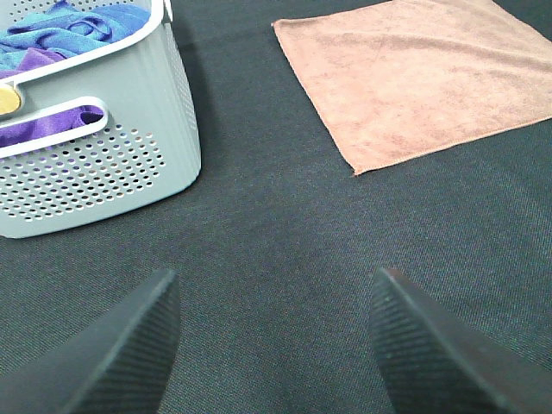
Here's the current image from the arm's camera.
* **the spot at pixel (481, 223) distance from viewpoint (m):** 0.41
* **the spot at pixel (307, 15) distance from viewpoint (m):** 0.69
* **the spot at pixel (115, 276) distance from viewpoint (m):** 0.42
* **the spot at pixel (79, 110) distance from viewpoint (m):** 0.36
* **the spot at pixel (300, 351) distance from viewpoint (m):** 0.35
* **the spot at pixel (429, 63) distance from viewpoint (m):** 0.58
